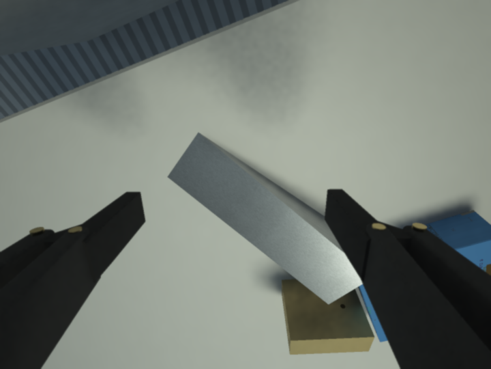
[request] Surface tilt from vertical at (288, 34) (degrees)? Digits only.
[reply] 90
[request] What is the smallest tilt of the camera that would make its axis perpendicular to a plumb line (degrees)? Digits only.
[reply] 56
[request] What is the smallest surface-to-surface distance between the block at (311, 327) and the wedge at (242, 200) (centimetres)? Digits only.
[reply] 3.1
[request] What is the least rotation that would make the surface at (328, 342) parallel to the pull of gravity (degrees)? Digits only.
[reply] 89
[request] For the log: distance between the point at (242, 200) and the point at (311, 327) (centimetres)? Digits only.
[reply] 15.7
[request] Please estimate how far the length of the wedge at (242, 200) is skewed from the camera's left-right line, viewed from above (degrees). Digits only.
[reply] 37
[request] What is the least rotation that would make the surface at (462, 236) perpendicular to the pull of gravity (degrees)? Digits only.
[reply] 90
